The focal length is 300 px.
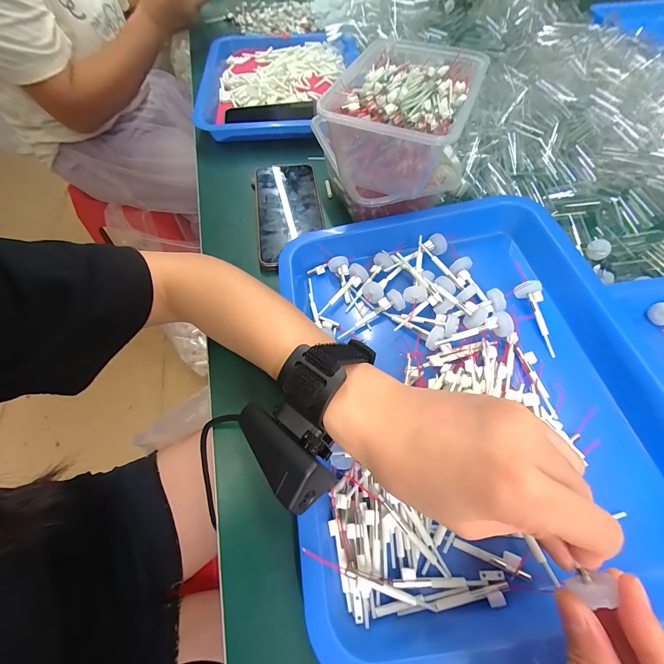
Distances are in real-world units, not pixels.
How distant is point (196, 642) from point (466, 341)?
17.59 inches

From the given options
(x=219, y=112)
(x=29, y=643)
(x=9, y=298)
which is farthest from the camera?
(x=219, y=112)

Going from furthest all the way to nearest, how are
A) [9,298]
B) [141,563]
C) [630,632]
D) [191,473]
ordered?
[191,473] → [141,563] → [9,298] → [630,632]

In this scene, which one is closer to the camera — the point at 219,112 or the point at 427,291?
the point at 427,291

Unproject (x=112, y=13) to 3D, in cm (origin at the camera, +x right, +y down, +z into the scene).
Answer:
(-40.8, -59.0, 56.3)

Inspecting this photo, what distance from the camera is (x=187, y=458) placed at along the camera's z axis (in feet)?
1.47

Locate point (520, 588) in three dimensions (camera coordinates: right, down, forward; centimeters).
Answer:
(11.3, 15.3, 18.1)

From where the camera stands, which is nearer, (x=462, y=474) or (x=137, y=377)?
(x=462, y=474)

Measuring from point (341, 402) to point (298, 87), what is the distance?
1.940ft

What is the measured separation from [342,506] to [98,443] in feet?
3.48

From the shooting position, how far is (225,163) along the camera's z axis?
433mm

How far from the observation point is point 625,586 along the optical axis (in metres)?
0.12

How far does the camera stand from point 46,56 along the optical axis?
0.47 metres

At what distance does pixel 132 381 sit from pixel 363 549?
105.9 cm

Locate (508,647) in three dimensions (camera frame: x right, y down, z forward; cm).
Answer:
(9.0, 16.0, 15.4)

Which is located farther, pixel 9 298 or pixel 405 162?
pixel 405 162

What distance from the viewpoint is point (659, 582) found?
17.5 centimetres

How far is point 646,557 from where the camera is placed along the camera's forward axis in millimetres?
184

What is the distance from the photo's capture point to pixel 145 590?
35.5cm

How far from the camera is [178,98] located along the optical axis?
753 millimetres

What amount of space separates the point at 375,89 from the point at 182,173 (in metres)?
0.60

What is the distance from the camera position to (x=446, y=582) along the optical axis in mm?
187

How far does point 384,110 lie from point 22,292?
0.29 meters
